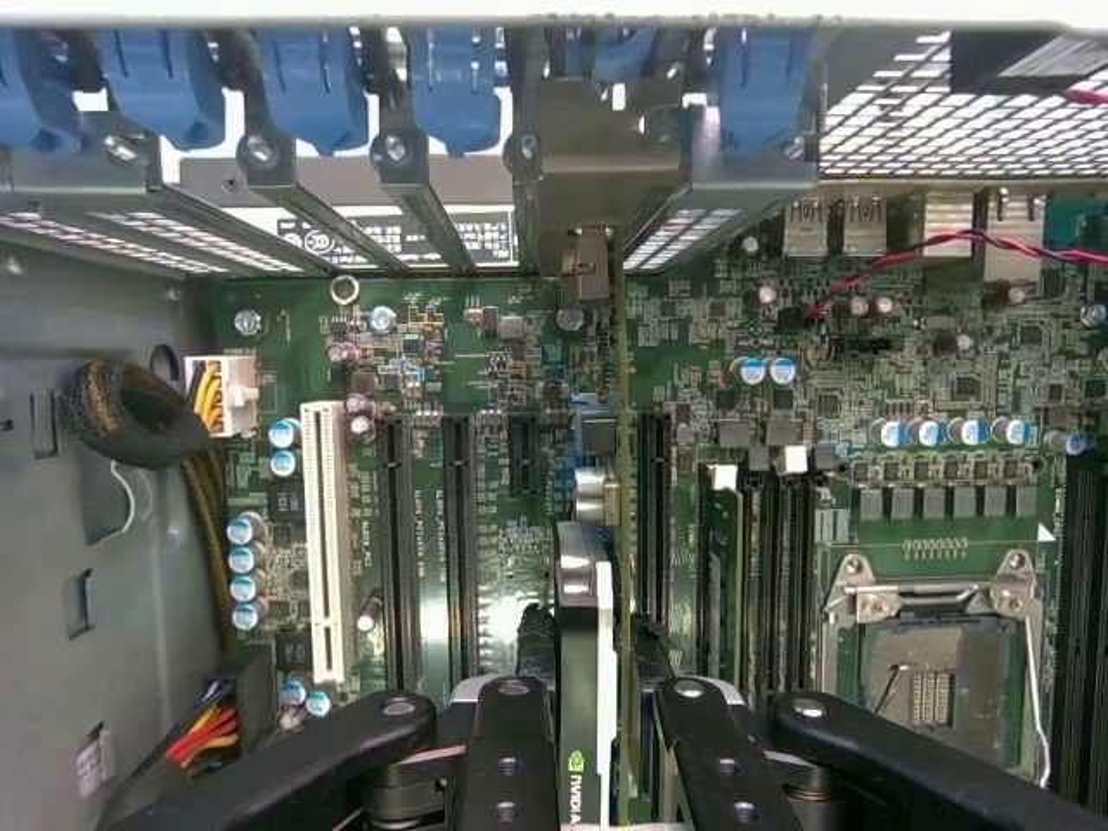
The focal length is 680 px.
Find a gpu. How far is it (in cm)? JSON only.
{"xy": [586, 606], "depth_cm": 13.5}
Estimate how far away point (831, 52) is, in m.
0.102
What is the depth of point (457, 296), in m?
0.213
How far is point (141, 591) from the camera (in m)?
0.182
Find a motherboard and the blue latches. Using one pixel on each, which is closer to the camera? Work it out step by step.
Motherboard: pixel (442, 355), depth ~ 21.4 cm
Blue latches: pixel (310, 80), depth ~ 8.8 cm
Comparison: 8.8 < 21.4
Closer: blue latches
